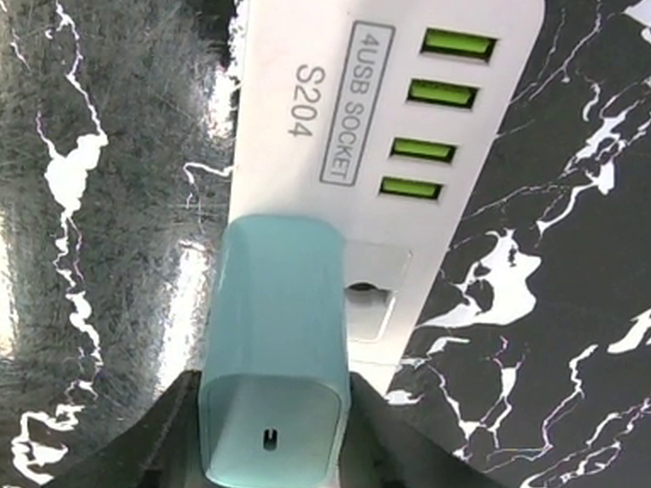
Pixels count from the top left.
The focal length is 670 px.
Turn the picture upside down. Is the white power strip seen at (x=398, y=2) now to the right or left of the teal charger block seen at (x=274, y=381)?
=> left
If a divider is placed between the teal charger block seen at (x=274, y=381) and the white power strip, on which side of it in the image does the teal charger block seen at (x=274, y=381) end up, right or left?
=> left
